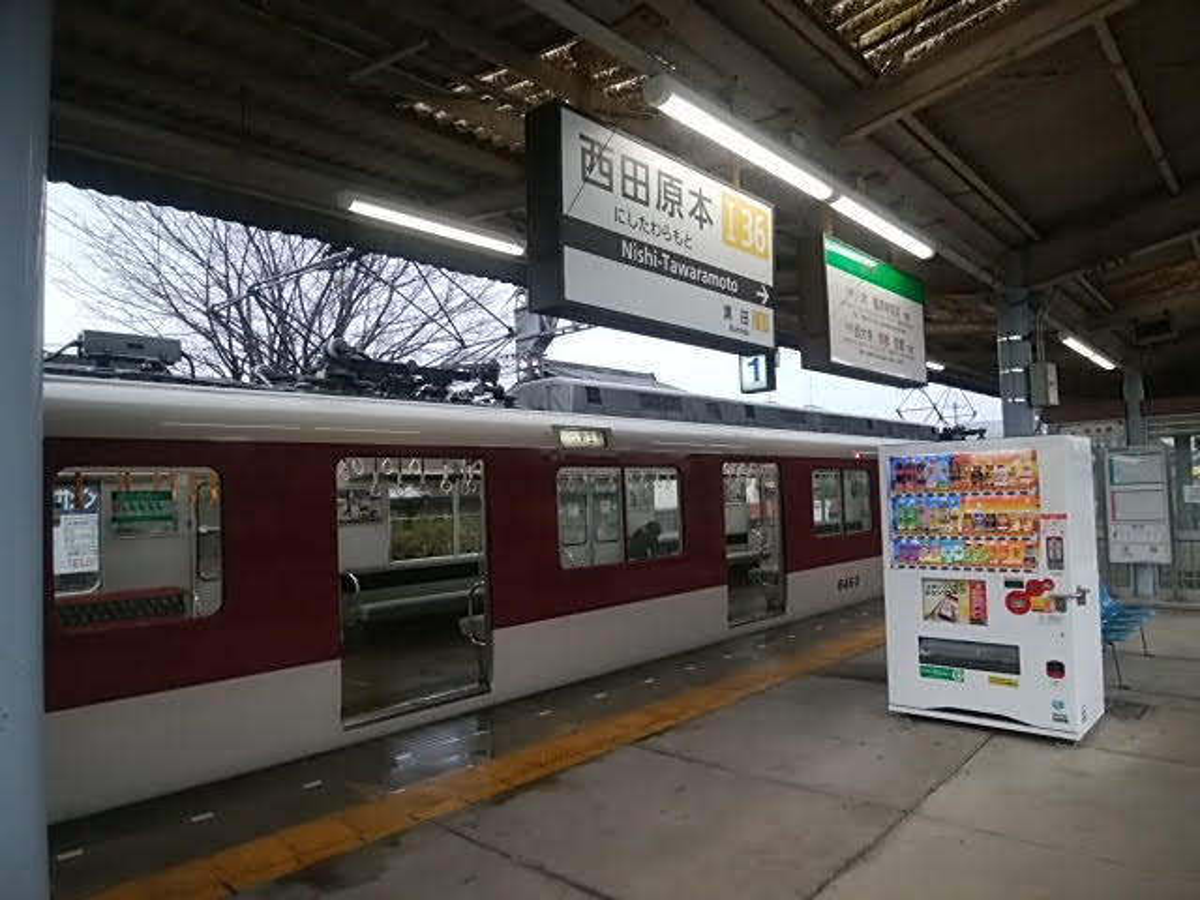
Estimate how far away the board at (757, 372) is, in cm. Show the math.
Opposite edges: (757, 354), (757, 393)
Physical size ~ 34.4 cm
Size in the image = 393 - 354 = 39 px
Focal length ~ 760 px
Depth = focal length * physical size / size in the image = 760 * 34.4 / 39 = 670.4 cm
